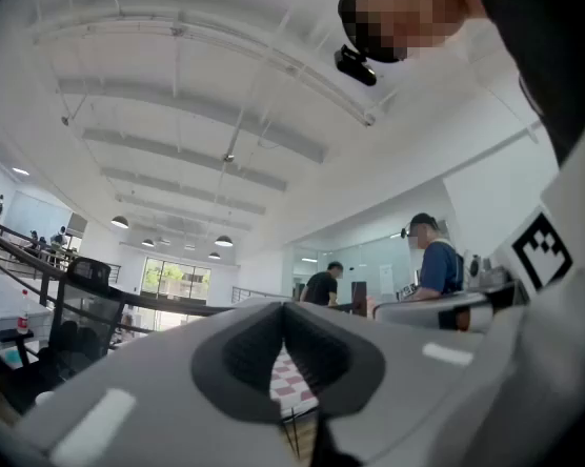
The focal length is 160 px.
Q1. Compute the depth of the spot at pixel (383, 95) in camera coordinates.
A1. 155 cm

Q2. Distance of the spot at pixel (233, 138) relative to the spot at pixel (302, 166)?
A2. 179 cm

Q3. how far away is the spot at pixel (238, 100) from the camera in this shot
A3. 186 cm

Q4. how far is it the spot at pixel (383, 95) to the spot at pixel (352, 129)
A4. 81 cm

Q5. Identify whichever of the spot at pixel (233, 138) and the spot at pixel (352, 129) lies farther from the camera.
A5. the spot at pixel (352, 129)

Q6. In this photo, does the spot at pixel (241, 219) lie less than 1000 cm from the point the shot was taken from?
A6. yes

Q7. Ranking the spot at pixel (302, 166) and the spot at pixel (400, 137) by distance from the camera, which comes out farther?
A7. the spot at pixel (302, 166)

